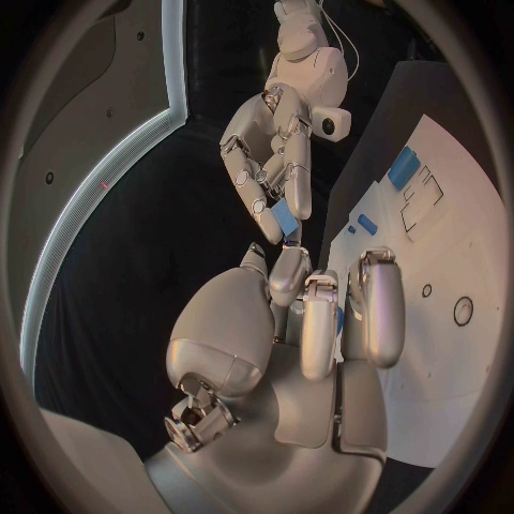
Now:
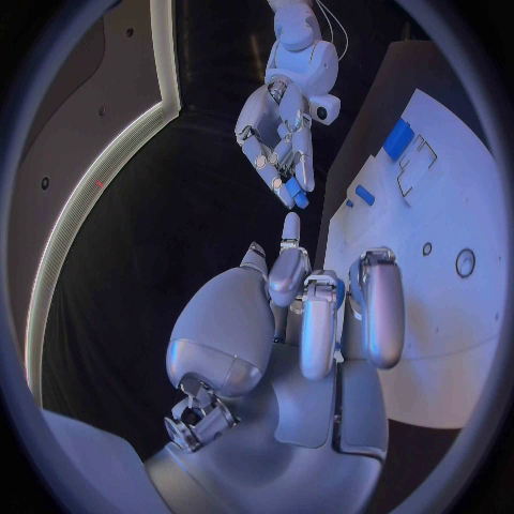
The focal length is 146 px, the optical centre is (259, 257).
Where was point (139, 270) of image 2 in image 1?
[138, 276]
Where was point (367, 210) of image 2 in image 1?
[369, 239]
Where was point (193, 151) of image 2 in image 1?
[198, 161]
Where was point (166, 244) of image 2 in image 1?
[166, 253]
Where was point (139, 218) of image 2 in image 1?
[141, 224]
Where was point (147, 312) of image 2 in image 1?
[144, 319]
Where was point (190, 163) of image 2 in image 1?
[194, 172]
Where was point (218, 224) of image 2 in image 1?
[220, 237]
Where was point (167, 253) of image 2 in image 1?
[167, 261]
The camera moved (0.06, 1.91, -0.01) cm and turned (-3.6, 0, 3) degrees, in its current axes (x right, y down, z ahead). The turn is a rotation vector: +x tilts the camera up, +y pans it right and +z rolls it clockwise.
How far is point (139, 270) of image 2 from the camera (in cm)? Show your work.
Same point in image 1: (138, 276)
Lens distortion: too large to triangulate
Depth by eye ~ 63.5 cm
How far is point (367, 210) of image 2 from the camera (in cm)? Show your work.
Same point in image 1: (369, 239)
Lens distortion: too large to triangulate
Depth by eye ~ 21.6 cm
